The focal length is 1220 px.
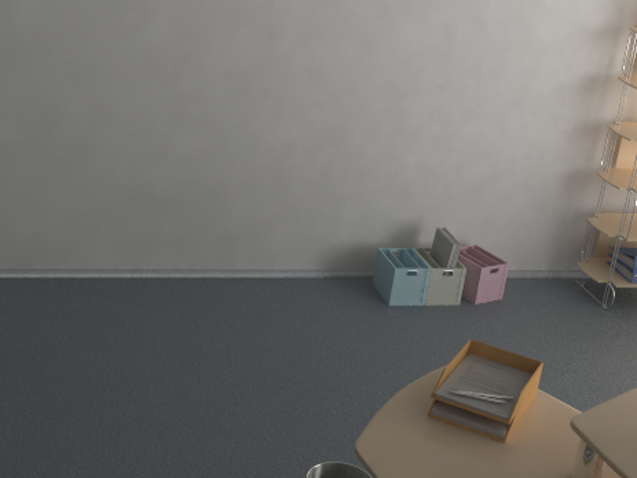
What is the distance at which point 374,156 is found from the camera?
5851 mm

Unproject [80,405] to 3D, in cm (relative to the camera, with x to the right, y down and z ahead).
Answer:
(-88, 62, 460)

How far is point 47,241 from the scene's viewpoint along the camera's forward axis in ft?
18.2

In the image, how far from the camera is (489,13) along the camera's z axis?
5724 millimetres

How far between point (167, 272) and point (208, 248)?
22cm

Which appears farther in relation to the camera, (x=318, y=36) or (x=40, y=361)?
(x=318, y=36)

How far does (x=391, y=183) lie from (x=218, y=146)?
2.94 ft

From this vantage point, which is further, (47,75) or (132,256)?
(132,256)

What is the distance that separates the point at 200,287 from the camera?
225 inches

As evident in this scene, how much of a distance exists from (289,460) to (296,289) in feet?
4.89

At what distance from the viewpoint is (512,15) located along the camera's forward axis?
227 inches

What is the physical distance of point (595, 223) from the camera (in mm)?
6116

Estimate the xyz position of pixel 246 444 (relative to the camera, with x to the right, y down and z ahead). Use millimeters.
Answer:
(-260, 747, 4505)

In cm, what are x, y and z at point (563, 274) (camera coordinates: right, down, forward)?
(129, 19, 642)

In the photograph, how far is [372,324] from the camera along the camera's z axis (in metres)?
5.58

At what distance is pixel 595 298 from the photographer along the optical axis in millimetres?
6217

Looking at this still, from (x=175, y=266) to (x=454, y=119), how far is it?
1.52 meters

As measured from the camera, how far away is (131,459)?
4.31 meters

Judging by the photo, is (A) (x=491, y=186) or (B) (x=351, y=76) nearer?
(B) (x=351, y=76)

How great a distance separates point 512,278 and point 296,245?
1191 millimetres

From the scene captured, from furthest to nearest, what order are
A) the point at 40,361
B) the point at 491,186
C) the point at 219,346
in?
the point at 491,186 → the point at 219,346 → the point at 40,361

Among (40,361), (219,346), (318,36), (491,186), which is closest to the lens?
(40,361)

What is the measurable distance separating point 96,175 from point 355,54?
130 centimetres
